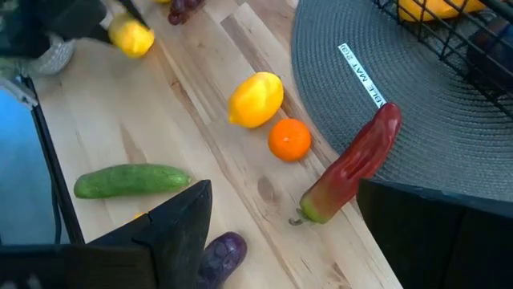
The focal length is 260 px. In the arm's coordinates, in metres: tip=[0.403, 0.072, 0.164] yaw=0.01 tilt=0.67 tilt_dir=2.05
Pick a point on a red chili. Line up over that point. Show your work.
Red chili: at (352, 164)
Spot straight below the gripper: (324, 198)
Gap right in the picture ~ 0.026 m
Gap up in the picture ~ 0.031 m
Picture right, in the arm's axes = (cos(yaw), sin(yaw)) = (cos(0.01), sin(0.01)) = (1.000, 0.010)
Picture up, in the arm's axes = (-sin(yaw), cos(yaw)) = (-0.010, 1.000)
Move = gap right * picture right + gap up * picture up = 0.026 * (1.000, 0.010) + 0.031 * (-0.010, 1.000) = (0.026, 0.031) m
Goal = tip + move = (0.403, 0.072) + (0.026, 0.031) = (0.429, 0.103) m
Length of the move = sqrt(0.026**2 + 0.031**2) = 0.040 m
Lined up already (within 0.02 m)? 0.040 >= 0.02, so no
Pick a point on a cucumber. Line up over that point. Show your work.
Cucumber: at (131, 180)
Spot straight below the gripper: (324, 198)
Gap right in the picture ~ -0.215 m
Gap up in the picture ~ 0.022 m
Picture right, in the arm's axes = (cos(yaw), sin(yaw)) = (cos(0.01), sin(0.01)) = (1.000, 0.010)
Picture up, in the arm's axes = (-sin(yaw), cos(yaw)) = (-0.010, 1.000)
Move = gap right * picture right + gap up * picture up = -0.215 * (1.000, 0.010) + 0.022 * (-0.010, 1.000) = (-0.215, 0.020) m
Goal = tip + move = (0.403, 0.072) + (-0.215, 0.020) = (0.188, 0.092) m
Length of the move = sqrt((-0.215)**2 + 0.020**2) = 0.216 m
Lined up already (within 0.02 m)? 0.216 >= 0.02, so no
